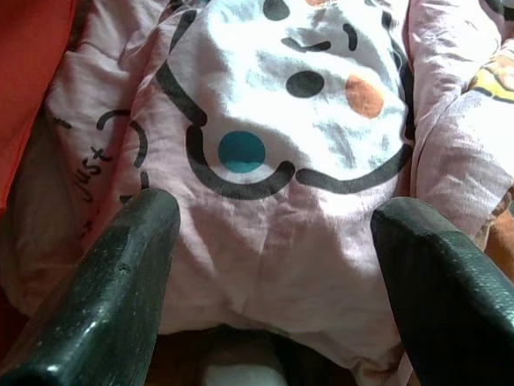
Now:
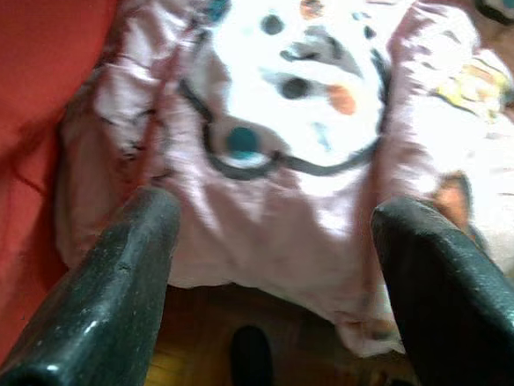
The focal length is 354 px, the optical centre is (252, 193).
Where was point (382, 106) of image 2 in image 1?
[405, 108]
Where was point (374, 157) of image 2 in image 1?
[402, 169]
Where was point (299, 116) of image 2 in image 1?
[312, 118]
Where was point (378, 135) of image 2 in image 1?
[405, 142]
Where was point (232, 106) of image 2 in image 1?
[229, 104]
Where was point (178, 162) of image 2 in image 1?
[158, 176]
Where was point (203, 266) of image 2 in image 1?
[190, 309]
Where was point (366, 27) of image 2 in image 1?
[385, 13]
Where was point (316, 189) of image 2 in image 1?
[336, 209]
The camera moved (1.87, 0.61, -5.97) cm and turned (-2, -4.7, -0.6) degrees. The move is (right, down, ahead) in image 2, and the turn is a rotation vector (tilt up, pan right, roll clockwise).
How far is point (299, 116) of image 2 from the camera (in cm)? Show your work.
Match in image 1: (312, 118)
Lens distortion: small
Without the rotation = (312, 118) rotated by (2, 4.7, 0.6) degrees = (344, 104)
Disparity in x = 344 - 299 = 45 px
Pixels from centre = 344 - 252 = 92 px
Depth = (focal length * move right - pixels from centre * move ahead) / disparity = (354 * 1.87 - 92 * (-5.97)) / 45 = (661.98 - (-549.24)) / 45 = 1211.22 / 45 = 26.9 cm
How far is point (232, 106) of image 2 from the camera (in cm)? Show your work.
Match in image 1: (229, 104)
Lens distortion: small
Without the rotation = (229, 104) rotated by (2, 4.7, 0.6) degrees = (259, 91)
Disparity in x = 259 - 232 = 27 px
Pixels from centre = 259 - 252 = 7 px
Depth = (focal length * move right - pixels from centre * move ahead) / disparity = (354 * 1.87 - 7 * (-5.97)) / 27 = (661.98 - (-41.79)) / 27 = 703.77 / 27 = 26.1 cm
